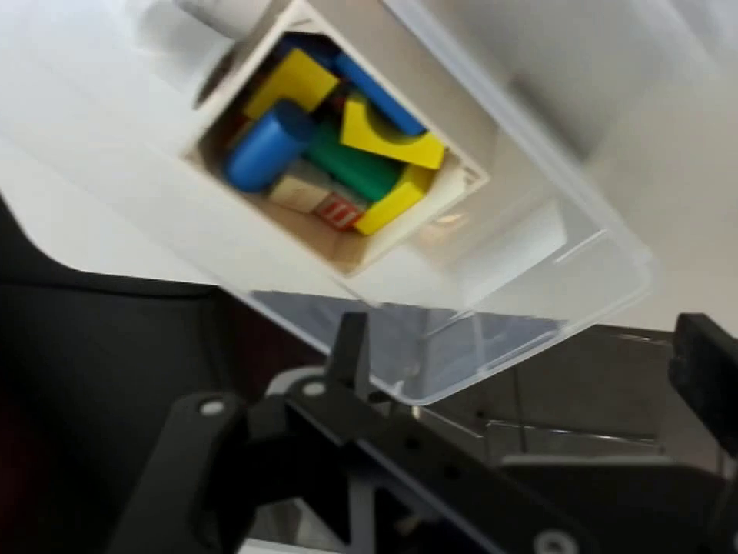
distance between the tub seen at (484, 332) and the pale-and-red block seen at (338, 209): 13 centimeters
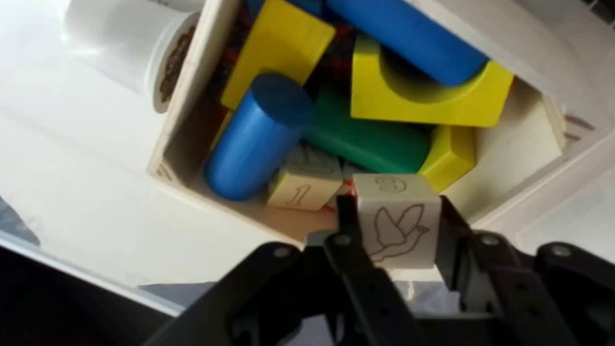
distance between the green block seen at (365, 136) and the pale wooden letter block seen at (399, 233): 6 centimeters
